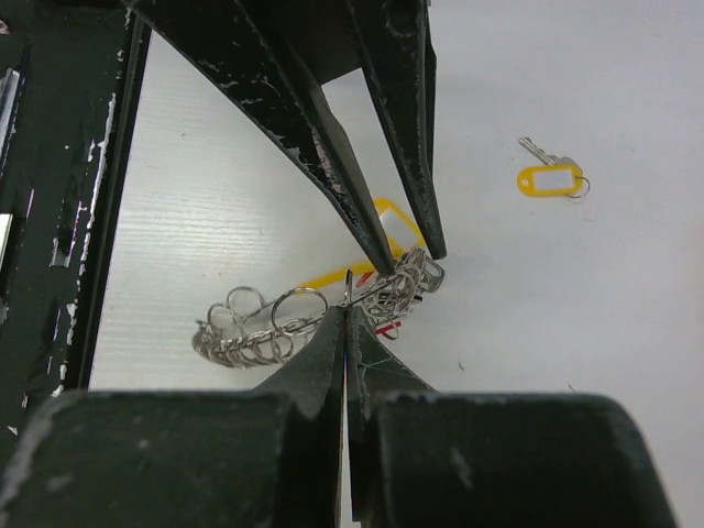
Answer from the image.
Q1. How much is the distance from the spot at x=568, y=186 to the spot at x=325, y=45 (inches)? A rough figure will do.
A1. It's about 9 inches.

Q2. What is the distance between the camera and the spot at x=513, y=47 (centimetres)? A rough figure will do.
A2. The depth is 33 centimetres.

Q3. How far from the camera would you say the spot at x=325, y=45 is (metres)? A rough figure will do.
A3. 0.14 metres from the camera.

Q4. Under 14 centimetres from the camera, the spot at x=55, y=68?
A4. No

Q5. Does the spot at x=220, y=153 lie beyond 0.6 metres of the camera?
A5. No

